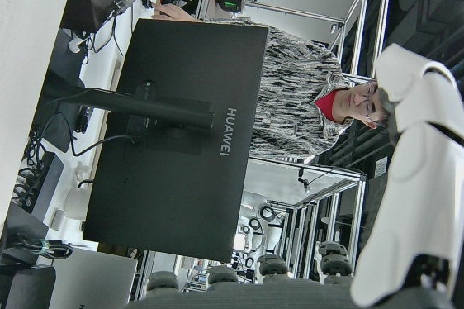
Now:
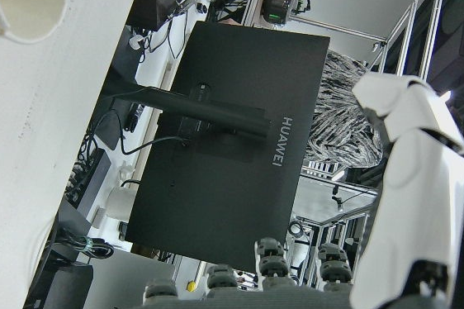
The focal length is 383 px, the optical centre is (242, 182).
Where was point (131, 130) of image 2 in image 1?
[83, 131]
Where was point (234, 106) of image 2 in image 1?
[179, 101]
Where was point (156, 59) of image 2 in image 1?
[103, 58]
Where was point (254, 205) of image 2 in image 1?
[205, 195]
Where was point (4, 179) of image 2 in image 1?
out of view
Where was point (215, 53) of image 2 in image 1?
[158, 50]
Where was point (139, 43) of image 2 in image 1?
[78, 46]
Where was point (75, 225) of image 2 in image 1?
[30, 228]
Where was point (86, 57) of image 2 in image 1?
[18, 66]
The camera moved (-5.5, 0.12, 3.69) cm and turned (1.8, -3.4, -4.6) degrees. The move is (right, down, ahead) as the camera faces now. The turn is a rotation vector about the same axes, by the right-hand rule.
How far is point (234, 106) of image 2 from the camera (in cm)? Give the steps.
In image 1: (179, 101)
Lens distortion: small
Corrected for the turn = (179, 101) rotated by (-1.8, 3.4, 4.6) degrees = (209, 110)
Parallax in x = 209 - 234 = -25 px
Pixels from centre = 209 - 242 = -33 px
Depth = (focal length * move right - pixels from centre * move ahead) / parallax = (383 * (-5.5) - (-33) * 3.69) / (-25) = (-2106.5 - (-121.77)) / (-25) = -1984.73 / (-25) = 79.4 cm
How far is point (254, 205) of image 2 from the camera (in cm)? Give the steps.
In image 1: (205, 195)
Lens distortion: small
Corrected for the turn = (205, 195) rotated by (-1.8, 3.4, 4.6) degrees = (226, 205)
Parallax in x = 226 - 254 = -28 px
Pixels from centre = 226 - 242 = -16 px
Depth = (focal length * move right - pixels from centre * move ahead) / parallax = (383 * (-5.5) - (-16) * 3.69) / (-28) = (-2106.5 - (-59.04)) / (-28) = -2047.46 / (-28) = 73.1 cm
